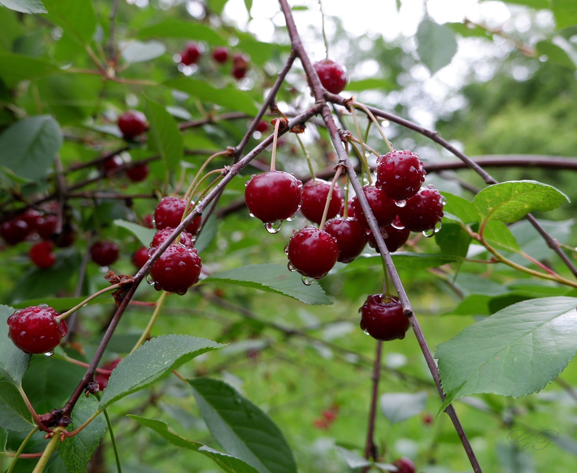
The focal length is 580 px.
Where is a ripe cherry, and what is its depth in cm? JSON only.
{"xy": [273, 197], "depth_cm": 19.4}
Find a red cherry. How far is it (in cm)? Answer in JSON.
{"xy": [36, 329], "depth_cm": 18.6}
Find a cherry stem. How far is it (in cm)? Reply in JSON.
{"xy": [330, 196], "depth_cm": 19.7}
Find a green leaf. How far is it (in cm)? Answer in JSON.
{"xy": [273, 282], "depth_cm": 21.4}
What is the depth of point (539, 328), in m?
0.20
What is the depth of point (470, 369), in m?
0.18
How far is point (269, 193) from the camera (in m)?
0.19
